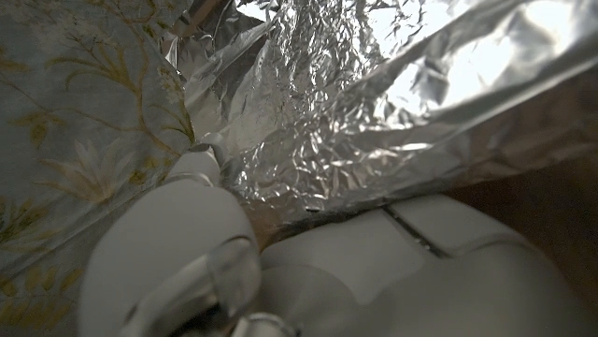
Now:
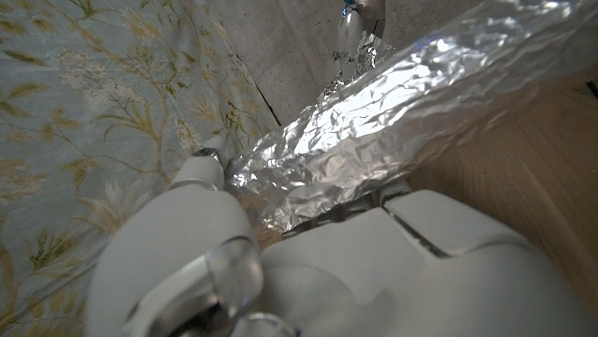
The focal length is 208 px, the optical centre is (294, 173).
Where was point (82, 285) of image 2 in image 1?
[62, 260]
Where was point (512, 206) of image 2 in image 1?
out of view
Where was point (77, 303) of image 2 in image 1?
[58, 279]
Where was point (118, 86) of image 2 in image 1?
[78, 22]
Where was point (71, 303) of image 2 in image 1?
[51, 279]
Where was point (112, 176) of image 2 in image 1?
[83, 134]
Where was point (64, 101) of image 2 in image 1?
[3, 38]
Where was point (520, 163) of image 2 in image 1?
out of view
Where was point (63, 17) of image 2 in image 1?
out of view
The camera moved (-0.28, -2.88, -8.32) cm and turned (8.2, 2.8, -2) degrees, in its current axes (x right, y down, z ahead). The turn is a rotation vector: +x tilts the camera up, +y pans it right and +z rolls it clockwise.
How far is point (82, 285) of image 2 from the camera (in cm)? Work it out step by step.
Same point in image 1: (62, 260)
Lens distortion: small, but non-square pixels can throw off triangulation
Estimated depth ≈ 35.8 cm
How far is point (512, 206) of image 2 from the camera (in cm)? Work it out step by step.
Same point in image 1: out of view, so can't triangulate
Estimated depth ≈ 22.9 cm
